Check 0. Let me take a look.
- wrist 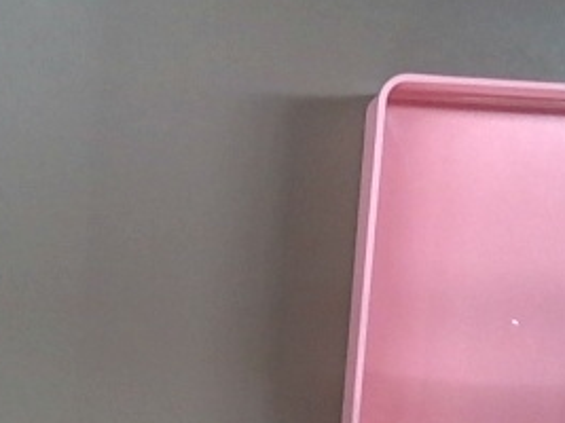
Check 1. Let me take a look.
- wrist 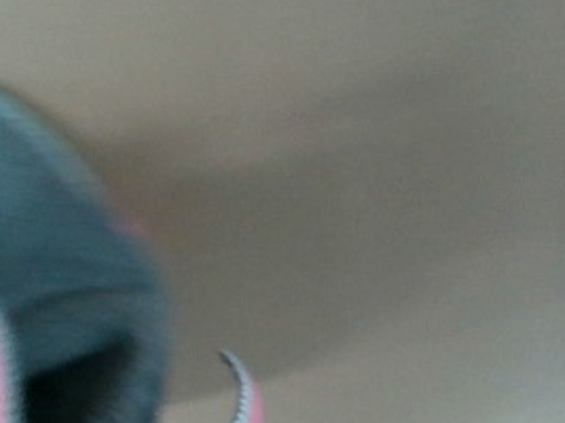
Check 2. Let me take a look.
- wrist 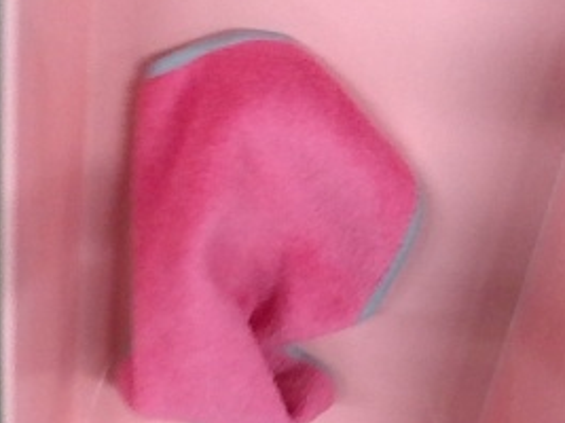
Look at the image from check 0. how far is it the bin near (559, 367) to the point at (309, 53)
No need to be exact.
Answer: roughly 28 centimeters
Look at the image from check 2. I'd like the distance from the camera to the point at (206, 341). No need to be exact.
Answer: 36 centimeters, roughly.
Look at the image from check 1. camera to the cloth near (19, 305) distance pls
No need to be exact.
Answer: Approximately 24 centimeters.
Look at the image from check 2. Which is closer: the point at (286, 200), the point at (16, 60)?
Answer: That's the point at (16, 60).
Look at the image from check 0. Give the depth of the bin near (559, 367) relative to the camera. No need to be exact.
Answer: Roughly 57 centimeters.
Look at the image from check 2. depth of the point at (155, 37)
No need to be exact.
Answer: Roughly 36 centimeters from the viewpoint.
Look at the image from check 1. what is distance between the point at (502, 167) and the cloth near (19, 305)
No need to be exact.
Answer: Roughly 16 centimeters in a straight line.
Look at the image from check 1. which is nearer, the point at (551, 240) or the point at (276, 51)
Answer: The point at (276, 51) is closest.
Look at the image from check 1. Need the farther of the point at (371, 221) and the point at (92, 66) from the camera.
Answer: Farther: the point at (371, 221)
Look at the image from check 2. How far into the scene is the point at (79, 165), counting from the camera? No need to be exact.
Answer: I'd estimate 37 centimeters.
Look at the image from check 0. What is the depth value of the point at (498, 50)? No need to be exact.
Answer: It's 55 centimeters away.
